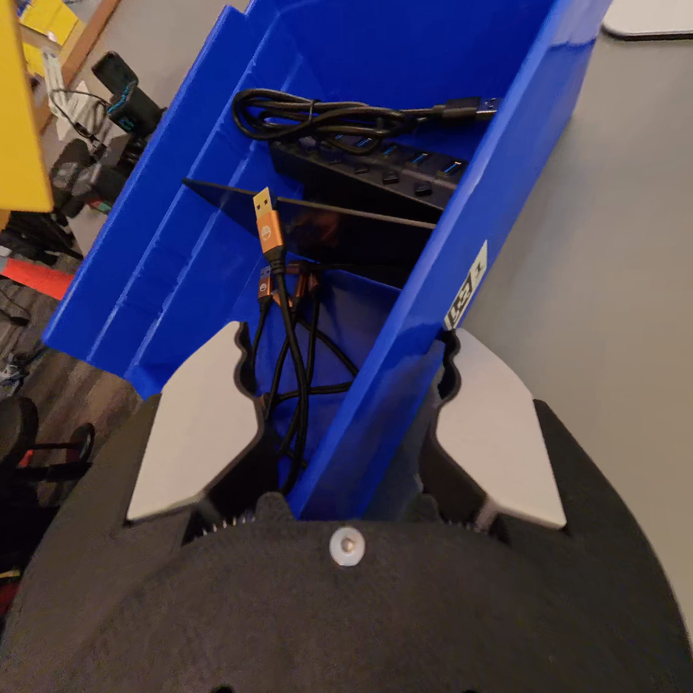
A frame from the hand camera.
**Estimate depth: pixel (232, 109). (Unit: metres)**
0.198

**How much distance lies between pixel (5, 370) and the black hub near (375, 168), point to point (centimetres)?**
372.8

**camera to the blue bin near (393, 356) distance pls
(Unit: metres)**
0.095

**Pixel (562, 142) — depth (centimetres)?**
16.6

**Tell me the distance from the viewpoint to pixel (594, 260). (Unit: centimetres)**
14.3

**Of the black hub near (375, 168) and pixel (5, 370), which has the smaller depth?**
black hub near (375, 168)

